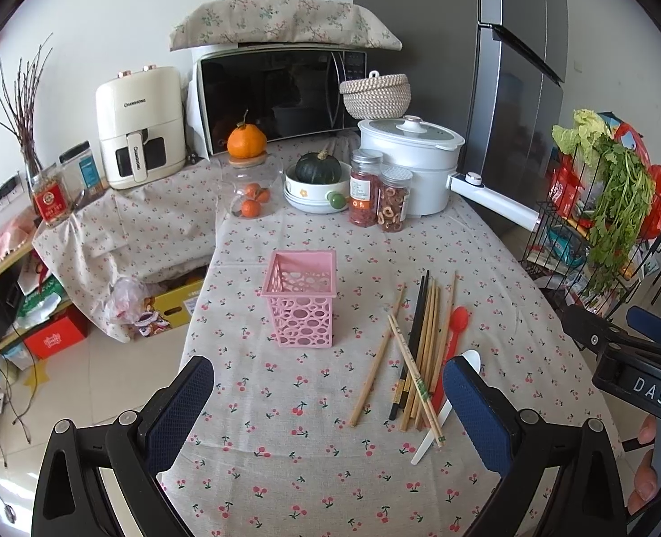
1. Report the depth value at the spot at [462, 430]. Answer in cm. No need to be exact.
Maybe 24 cm.
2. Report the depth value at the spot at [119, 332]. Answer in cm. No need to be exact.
Maybe 60 cm.
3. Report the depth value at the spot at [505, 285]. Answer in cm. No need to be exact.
Maybe 42 cm.
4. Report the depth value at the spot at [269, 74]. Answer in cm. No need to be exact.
Maybe 52 cm.
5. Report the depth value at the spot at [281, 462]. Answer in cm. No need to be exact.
Maybe 22 cm.
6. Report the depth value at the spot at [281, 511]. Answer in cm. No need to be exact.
Maybe 18 cm.
